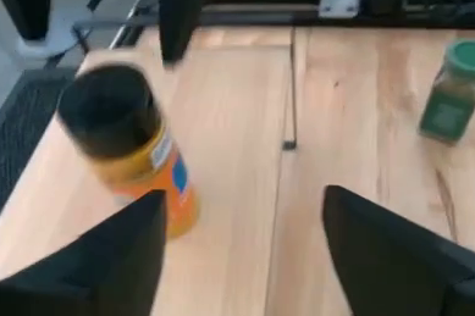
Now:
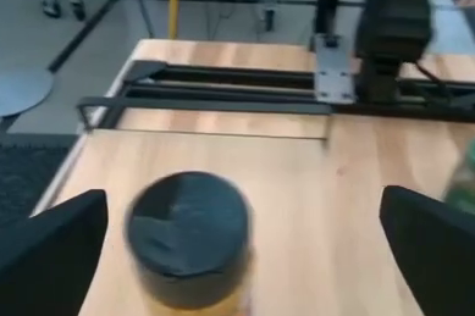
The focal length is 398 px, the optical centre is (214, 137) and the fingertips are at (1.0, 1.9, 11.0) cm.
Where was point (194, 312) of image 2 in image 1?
[120, 162]
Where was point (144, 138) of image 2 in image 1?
[134, 56]
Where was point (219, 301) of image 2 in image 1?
[133, 154]
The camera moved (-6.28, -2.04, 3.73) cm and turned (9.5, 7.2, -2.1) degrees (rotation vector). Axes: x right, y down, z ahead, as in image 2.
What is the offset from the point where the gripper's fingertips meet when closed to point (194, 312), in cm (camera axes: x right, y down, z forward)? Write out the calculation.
Match in image 1: (120, 162)
Lens distortion: small
Without the rotation = (120, 162) rotated by (-9.5, -7.2, 2.1) degrees = (60, 227)
Disparity in x = 60 - 194 = -134 px
Pixels from centre = 60 - 214 = -154 px
Depth = (focal length * move right - pixels from centre * move ahead) / disparity = (398 * (-6.28) - (-154) * 3.73) / (-134) = (-2499.44 - (-574.42)) / (-134) = -1925.02 / (-134) = 14.4 cm
Right of the camera = (x - centre x) * depth / focal length = (194 - 214) * 14.4 / 398 = -0.7 cm
Down from the camera = (y - centre y) * depth / focal length = (312 - 137) * 14.4 / 398 = 6.3 cm
Offset = (right, down, depth) - fingertips = (-0.7, 6.3, 14.4) - (1.0, 1.9, 11.0) = (-1.7, 4.4, 3.4) cm
Between the fingers? no
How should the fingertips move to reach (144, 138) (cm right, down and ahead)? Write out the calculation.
Match in image 1: (134, 56)
Lens distortion: small
Without the rotation = (134, 56) rotated by (-9.5, -7.2, 2.1) degrees = (84, 118)
Disparity in x = 84 - 144 = -60 px
Pixels from centre = 84 - 214 = -130 px
Depth = (focal length * move right - pixels from centre * move ahead) / disparity = (398 * (-6.28) - (-130) * 3.73) / (-60) = (-2499.44 - (-484.9)) / (-60) = -2014.54 / (-60) = 33.6 cm
Right of the camera = (x - centre x) * depth / focal length = (144 - 214) * 33.6 / 398 = -5.9 cm
Down from the camera = (y - centre y) * depth / focal length = (138 - 137) * 33.6 / 398 = 0.1 cm
Offset = (right, down, depth) - fingertips = (-5.9, 0.1, 33.6) - (1.0, 1.9, 11.0) = (-6.9, -1.8, 22.6) cm
Between the fingers? no
